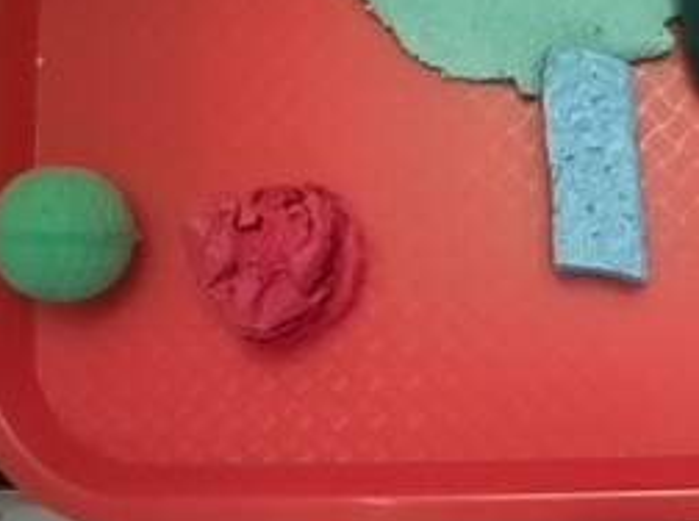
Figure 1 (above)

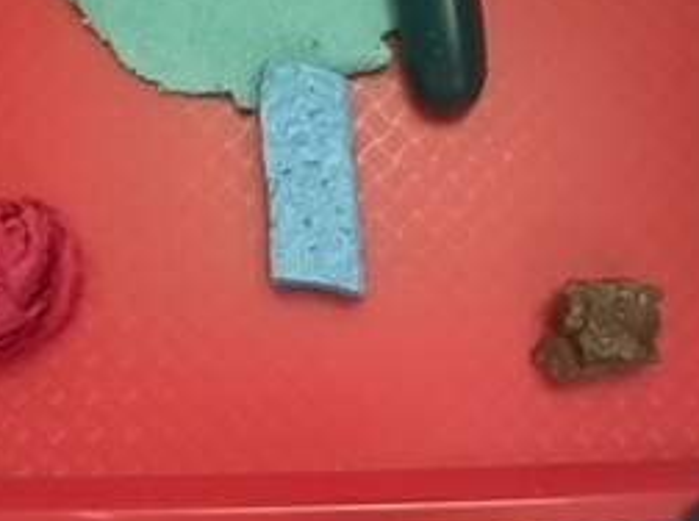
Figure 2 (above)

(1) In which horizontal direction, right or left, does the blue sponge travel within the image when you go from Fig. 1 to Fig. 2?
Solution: Left
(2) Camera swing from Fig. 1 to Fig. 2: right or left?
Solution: Right
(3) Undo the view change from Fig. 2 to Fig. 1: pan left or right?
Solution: Right
